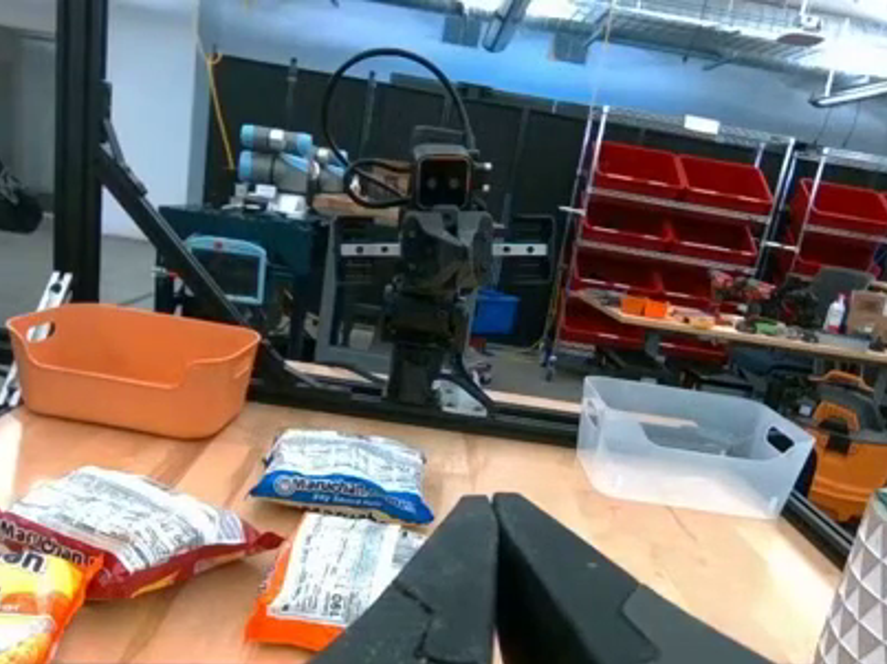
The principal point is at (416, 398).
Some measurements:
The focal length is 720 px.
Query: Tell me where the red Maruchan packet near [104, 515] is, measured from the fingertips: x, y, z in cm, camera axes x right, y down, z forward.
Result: [-18.7, 4.7, 29.0]
